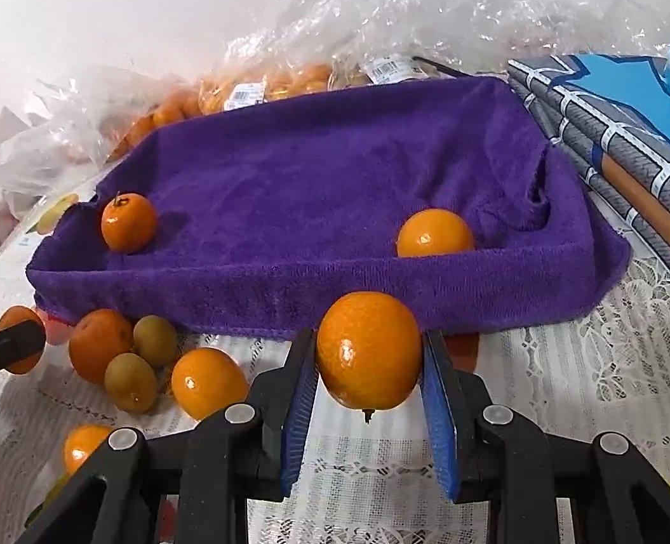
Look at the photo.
### Camera distance of the point at (x=655, y=454)? Answer in a sentence.
The distance from the camera to the point at (x=655, y=454) is 3.8 inches.

### i need the depth for the point at (x=472, y=494)
Answer in a sentence.
The point at (x=472, y=494) lies at roughly 2.6 inches from the camera.

### How much further from the camera does the point at (x=447, y=31) appear to be than the point at (x=393, y=161)? Answer in a sentence.
The extra depth of the point at (x=447, y=31) over the point at (x=393, y=161) is 2.9 inches.

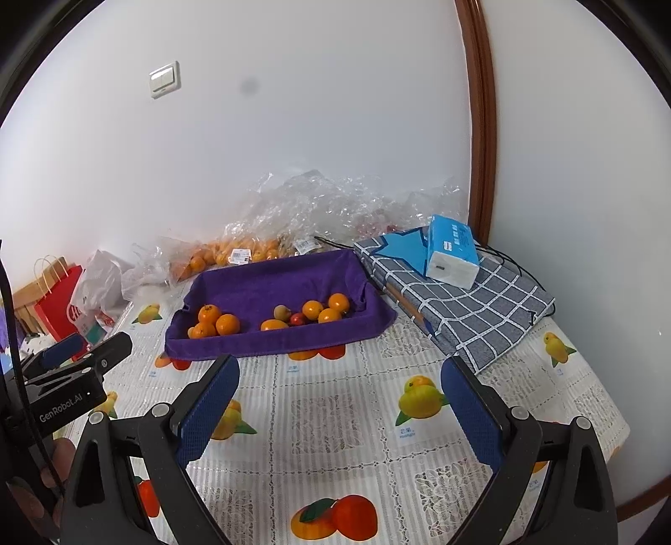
### Camera distance of the point at (x=424, y=83)? Answer in a sentence.
The distance from the camera to the point at (x=424, y=83) is 18.9 inches.

### i need the depth for the point at (x=482, y=117)
Answer in a sentence.
The point at (x=482, y=117) lies at roughly 19.5 inches from the camera.

### How much further from the camera does the point at (x=308, y=152) appear to be than the point at (x=228, y=442)? Answer in a sentence.
The extra depth of the point at (x=308, y=152) over the point at (x=228, y=442) is 12.7 inches.

